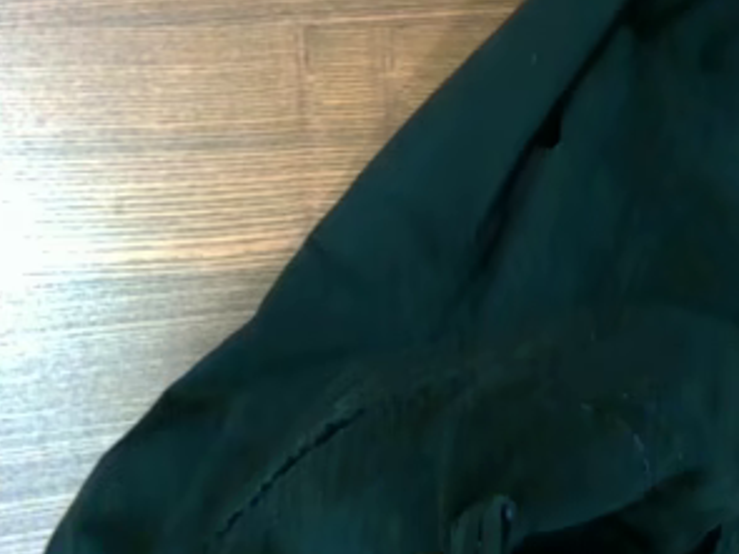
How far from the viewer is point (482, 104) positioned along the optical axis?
33.6cm

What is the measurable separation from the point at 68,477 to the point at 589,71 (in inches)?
10.85

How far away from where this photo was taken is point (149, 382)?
0.35 metres

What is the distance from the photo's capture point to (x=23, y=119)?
1.149 ft

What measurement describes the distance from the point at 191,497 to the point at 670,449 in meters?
0.19

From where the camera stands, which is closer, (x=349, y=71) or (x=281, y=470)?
(x=281, y=470)

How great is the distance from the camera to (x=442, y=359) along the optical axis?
1.111ft

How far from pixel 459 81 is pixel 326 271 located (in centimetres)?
9.7

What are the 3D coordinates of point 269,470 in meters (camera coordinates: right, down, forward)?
(-0.038, 0.075, 0.320)

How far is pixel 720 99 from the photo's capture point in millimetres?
350

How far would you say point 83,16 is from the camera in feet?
1.15

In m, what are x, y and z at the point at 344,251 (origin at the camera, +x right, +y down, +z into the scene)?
(-0.009, -0.010, 0.338)

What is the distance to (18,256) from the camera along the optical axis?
349 mm

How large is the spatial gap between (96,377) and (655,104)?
0.26 meters

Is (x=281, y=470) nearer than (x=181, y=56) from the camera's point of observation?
Yes

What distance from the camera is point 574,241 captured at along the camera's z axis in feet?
1.12

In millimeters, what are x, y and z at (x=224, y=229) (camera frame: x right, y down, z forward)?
(-59, -20, 351)

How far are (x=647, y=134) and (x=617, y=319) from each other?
0.08 m

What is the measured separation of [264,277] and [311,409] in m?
0.06

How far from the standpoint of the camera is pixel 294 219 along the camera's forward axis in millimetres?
352

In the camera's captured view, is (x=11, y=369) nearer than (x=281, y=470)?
No
